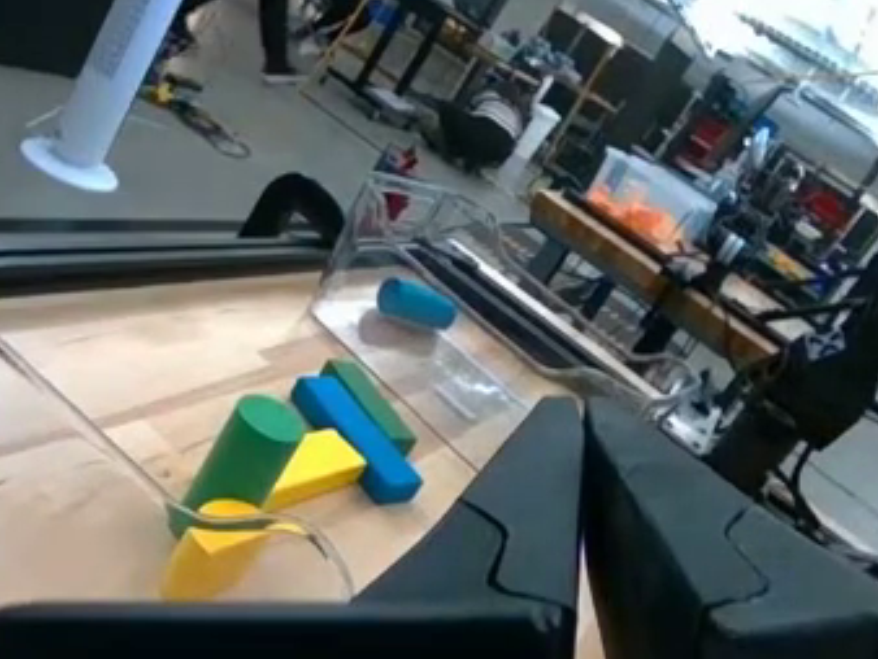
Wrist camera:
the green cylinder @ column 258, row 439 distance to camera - 32.2 cm
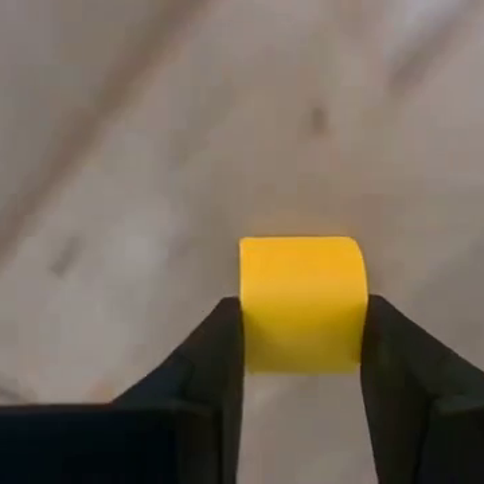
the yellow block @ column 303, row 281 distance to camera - 9.4 cm
